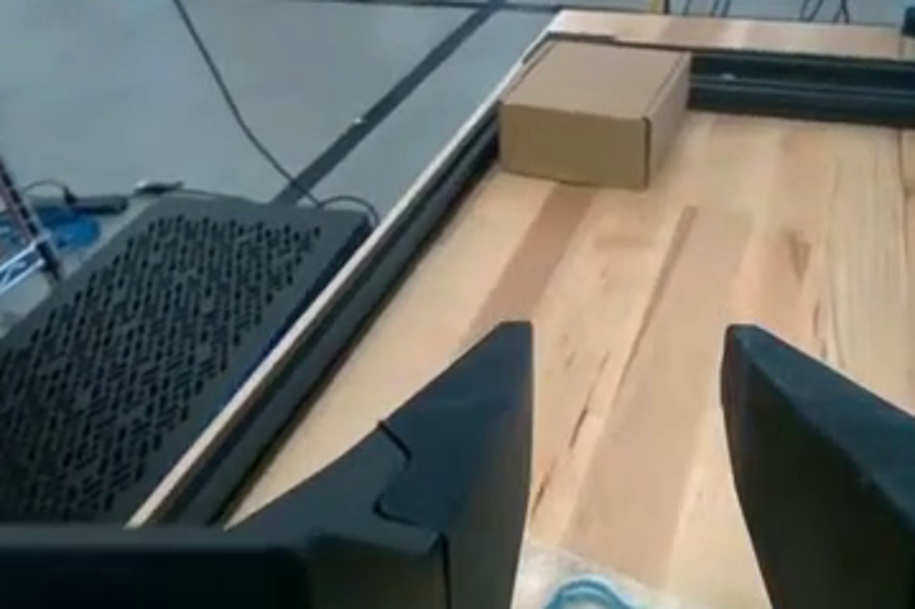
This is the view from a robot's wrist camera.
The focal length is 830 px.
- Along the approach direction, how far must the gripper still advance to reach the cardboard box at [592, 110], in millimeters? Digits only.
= 423
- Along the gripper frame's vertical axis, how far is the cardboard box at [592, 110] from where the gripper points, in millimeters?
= down: 56
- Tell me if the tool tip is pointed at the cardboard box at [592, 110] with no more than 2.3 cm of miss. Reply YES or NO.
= NO
